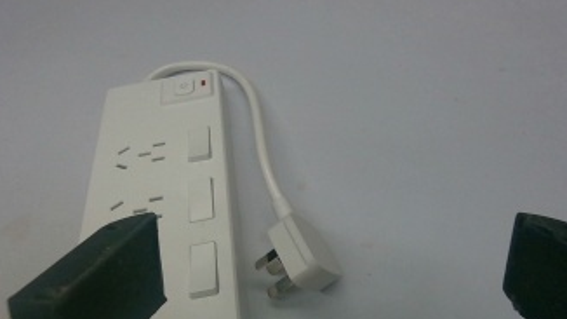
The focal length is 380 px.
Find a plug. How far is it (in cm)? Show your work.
Location: (301, 260)
Edges: (273, 225), (308, 289)
Size in the image = √((308 − 273)² + (289 − 225)²) = 73 px
Physical size ≈ 3.6 cm
Distance = focal length × physical size / size in the image = 380 × 3.6 / 73 = 18.7 cm
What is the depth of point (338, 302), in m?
0.200
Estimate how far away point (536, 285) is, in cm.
8.3
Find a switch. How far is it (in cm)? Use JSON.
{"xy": [204, 267], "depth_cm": 18.9}
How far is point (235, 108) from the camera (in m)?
0.292
